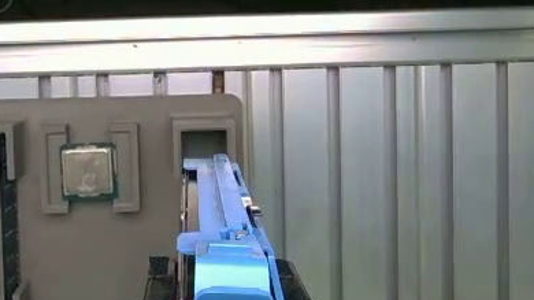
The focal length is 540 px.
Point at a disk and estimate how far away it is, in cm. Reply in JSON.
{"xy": [223, 210], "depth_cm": 17.4}
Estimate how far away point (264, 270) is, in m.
0.126
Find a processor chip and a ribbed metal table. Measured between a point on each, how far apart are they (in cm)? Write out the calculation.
Processor chip: pixel (89, 170), depth ≈ 35.2 cm
Ribbed metal table: pixel (412, 191), depth ≈ 37.7 cm
Offset across the image ≈ 22.2 cm
Depth offset = 37.7 - 35.2 = 2.5 cm
Distance = sqrt(offset across the image^2 + depth offset^2) = sqrt(22.2^2 + 2.5^2) = 22.3 cm
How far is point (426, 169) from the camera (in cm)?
37.7
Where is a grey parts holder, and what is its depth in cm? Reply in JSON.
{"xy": [96, 265], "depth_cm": 36.5}
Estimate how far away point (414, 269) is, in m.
0.378
